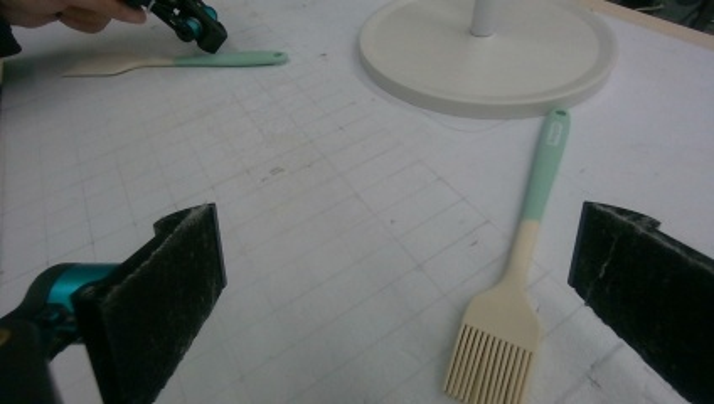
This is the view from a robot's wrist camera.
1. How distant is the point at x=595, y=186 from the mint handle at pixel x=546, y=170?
Approximately 1.1 inches
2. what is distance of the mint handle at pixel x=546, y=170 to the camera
Approximately 8.3 inches
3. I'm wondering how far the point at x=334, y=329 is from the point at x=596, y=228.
Approximately 4.7 inches
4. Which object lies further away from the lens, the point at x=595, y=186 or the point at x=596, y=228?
The point at x=595, y=186
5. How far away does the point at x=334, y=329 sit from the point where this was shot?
Approximately 6.5 inches
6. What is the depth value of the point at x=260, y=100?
Approximately 11.3 inches
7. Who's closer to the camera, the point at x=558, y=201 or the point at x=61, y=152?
The point at x=558, y=201
